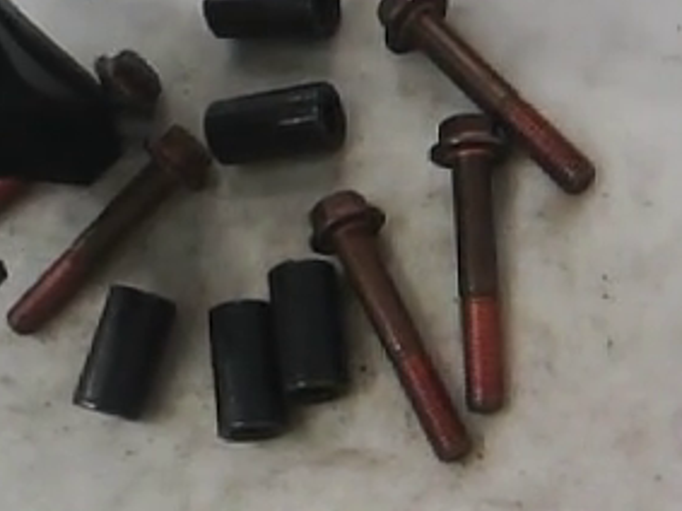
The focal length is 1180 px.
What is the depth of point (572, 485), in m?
0.276
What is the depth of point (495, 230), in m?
0.292
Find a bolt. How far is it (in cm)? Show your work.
Location: (345, 222)
Edges: (329, 199), (468, 433)
Apparent span = √((468 - 329)² + (433 - 199)²) = 272 px
True span ≈ 6.9 cm
Depth = focal length × true span / apparent span = 1180 × 6.9 / 272 = 29.9 cm
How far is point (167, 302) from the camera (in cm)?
31.6
